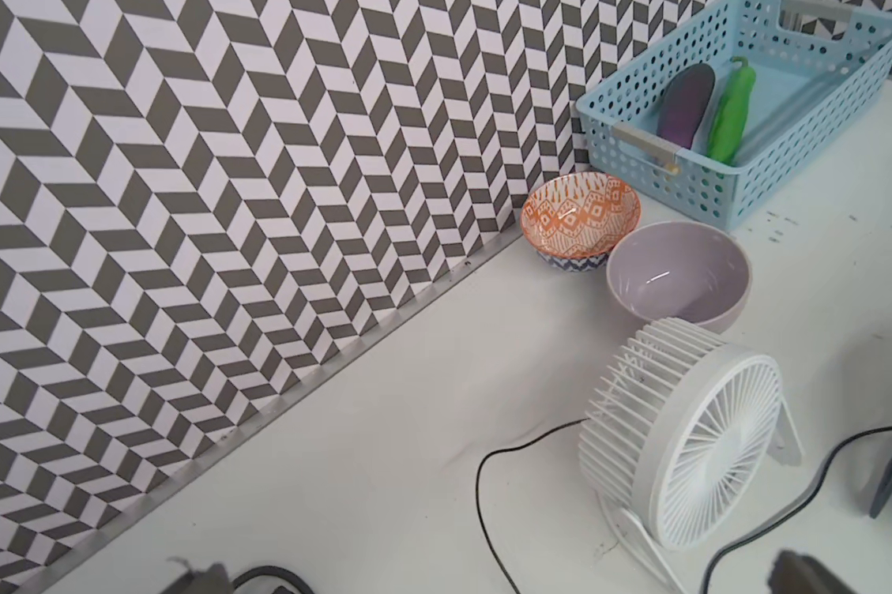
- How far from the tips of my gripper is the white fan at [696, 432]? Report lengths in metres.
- ~0.253 meters
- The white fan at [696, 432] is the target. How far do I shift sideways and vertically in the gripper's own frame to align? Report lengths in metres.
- right by 0.145 meters / down by 0.121 meters
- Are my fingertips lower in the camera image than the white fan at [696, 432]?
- yes
